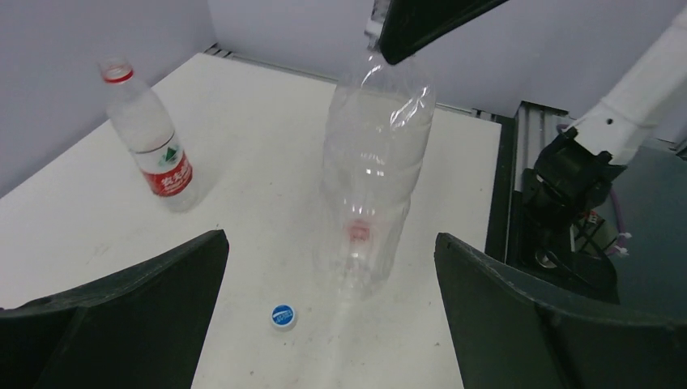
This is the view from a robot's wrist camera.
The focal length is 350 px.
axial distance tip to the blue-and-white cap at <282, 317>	2.8 in
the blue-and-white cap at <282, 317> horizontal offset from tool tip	Left: 2.6 in
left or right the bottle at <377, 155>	Right
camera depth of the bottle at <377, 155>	8.2 in
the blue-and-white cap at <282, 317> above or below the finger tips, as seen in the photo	Below
